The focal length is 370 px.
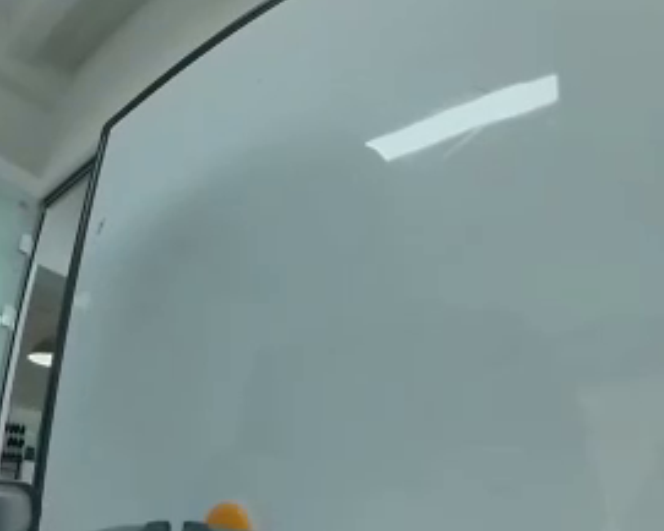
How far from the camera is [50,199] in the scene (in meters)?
1.32

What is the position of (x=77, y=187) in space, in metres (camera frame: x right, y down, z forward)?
(-1.013, -0.378, 1.301)

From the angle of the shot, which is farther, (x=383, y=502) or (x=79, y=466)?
(x=79, y=466)

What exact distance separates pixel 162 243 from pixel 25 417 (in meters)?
1.59

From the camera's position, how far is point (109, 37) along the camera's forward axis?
1795 mm

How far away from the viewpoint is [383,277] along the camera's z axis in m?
0.21

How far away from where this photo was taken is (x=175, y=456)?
210 millimetres

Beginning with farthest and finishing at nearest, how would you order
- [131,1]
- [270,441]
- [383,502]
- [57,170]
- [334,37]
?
[131,1] → [57,170] → [334,37] → [270,441] → [383,502]

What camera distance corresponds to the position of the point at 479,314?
0.613 feet

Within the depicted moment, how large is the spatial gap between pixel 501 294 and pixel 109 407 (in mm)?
288

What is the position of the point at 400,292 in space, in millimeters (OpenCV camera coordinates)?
(36, 14, 206)

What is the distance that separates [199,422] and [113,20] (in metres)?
2.39

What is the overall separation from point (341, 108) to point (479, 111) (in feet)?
0.31

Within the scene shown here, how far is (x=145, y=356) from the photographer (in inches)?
10.17

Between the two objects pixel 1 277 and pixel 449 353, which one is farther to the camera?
pixel 1 277

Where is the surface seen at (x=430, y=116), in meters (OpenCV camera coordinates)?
(0.064, -0.092, 0.246)

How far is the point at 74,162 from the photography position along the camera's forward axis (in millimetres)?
1247

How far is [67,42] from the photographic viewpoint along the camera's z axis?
1.70 meters

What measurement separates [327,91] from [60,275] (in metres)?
1.68

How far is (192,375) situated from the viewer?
0.23 meters

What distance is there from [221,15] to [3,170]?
1.08 metres

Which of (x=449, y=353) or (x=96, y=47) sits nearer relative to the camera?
(x=449, y=353)

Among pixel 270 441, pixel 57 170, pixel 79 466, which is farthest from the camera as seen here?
pixel 57 170
